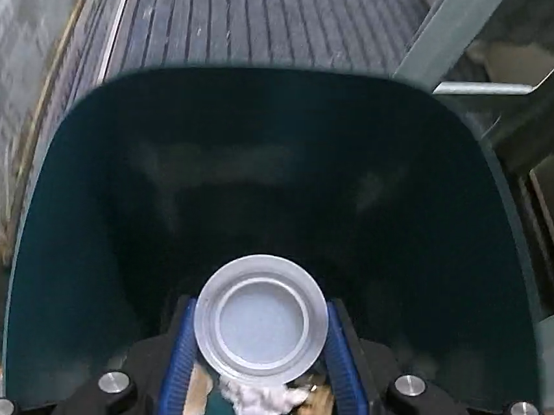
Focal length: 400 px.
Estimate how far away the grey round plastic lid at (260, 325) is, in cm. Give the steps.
Actual size ≈ 4.2 cm
Edges: (252, 386), (270, 255)
Apparent size = sqrt((270 - 252)^2 + (386 - 255)^2) = 132 px
Depth = focal length * actual size / apparent size = 400 * 4.2 / 132 = 12.7 cm
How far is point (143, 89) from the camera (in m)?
0.19
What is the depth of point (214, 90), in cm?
20.3
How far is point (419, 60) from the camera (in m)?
0.27
